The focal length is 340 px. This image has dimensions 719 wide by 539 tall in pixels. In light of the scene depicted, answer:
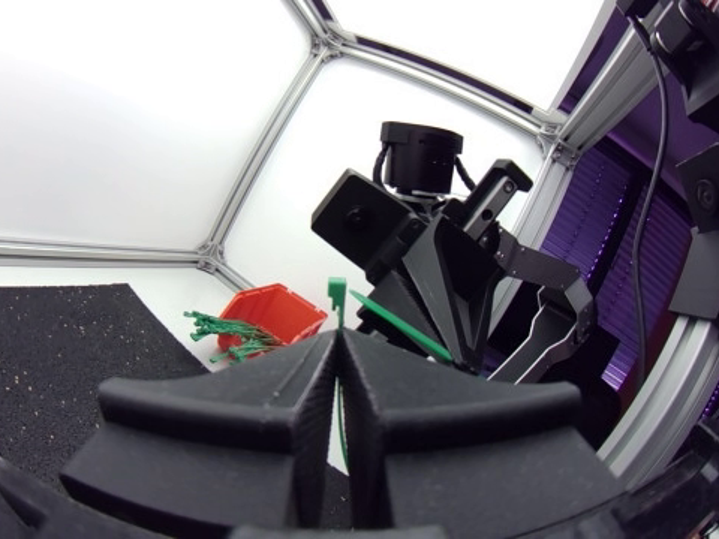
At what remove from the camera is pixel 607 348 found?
4.789ft

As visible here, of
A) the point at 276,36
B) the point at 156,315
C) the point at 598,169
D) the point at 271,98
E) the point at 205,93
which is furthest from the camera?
the point at 598,169

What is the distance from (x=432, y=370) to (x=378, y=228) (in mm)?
145

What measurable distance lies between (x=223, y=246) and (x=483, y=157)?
0.77 metres

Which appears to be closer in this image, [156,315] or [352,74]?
[156,315]

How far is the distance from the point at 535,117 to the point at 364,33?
49.3 centimetres

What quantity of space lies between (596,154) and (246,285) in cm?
281.7

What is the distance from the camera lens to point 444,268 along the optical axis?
144mm

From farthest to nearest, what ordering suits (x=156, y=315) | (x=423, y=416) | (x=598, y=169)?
(x=598, y=169)
(x=156, y=315)
(x=423, y=416)

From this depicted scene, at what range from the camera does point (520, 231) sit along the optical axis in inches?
28.31

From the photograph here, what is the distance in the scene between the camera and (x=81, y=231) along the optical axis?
1.750 feet

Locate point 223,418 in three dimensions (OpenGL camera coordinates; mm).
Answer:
(-17, -20, -39)

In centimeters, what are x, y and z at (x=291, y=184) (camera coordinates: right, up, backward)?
(-18.7, 23.2, -90.2)

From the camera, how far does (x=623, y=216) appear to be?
2.04 metres

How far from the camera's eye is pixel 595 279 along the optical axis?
2.15 meters

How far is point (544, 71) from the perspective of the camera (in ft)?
1.70

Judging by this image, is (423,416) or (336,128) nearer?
(423,416)

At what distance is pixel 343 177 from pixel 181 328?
1.808ft

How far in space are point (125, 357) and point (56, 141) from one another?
1.307 ft

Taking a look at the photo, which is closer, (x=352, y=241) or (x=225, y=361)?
(x=352, y=241)

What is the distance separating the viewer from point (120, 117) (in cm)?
48.8

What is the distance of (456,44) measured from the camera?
60.6 cm

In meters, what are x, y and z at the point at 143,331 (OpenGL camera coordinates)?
(-0.366, -0.113, -0.489)
